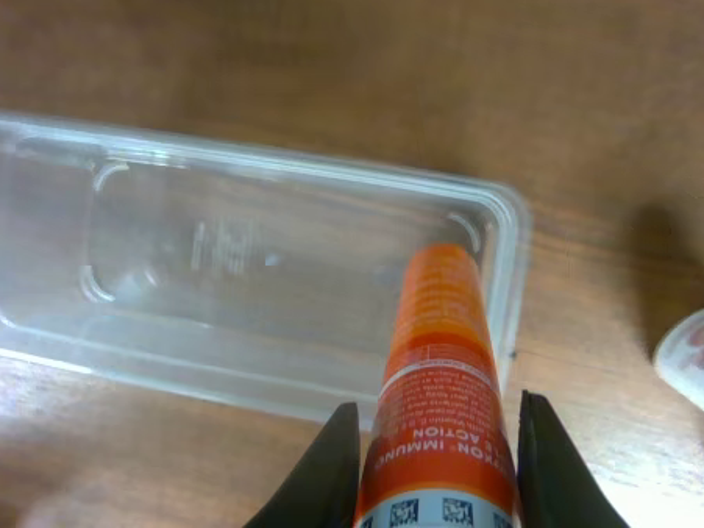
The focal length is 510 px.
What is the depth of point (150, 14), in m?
0.363
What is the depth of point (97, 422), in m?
0.382
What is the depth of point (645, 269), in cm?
33.8
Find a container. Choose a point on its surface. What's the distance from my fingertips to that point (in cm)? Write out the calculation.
Where the fingertips would meet: pixel (409, 431), depth ~ 9.5 cm
Container: pixel (184, 263), depth ~ 36.8 cm
Ahead = object depth - fingertip depth = 36.8 - 9.5 = 27.3 cm
Right of the fingertips ~ -16.4 cm
Down from the fingertips ~ -2.2 cm
Total distance = sqrt(ahead**2 + right**2 + down**2) = sqrt(27.3**2 + (-16.4)**2 + (-2.2)**2) = 31.9 cm
